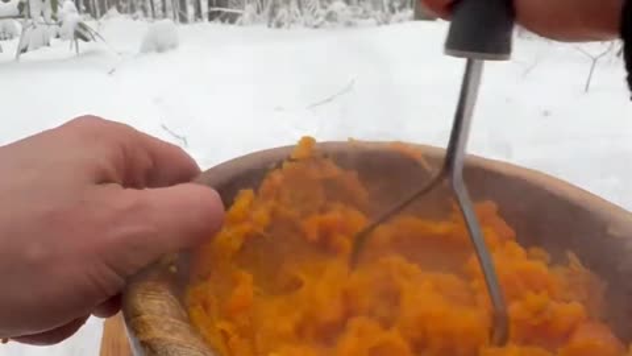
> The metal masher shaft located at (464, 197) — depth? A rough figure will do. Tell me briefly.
The camera is 0.67 meters from the metal masher shaft located at (464, 197).
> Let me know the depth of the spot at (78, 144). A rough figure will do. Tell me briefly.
I'd say 0.61 meters.
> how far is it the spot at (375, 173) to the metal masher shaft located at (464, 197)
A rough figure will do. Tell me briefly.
I get 0.08 meters.
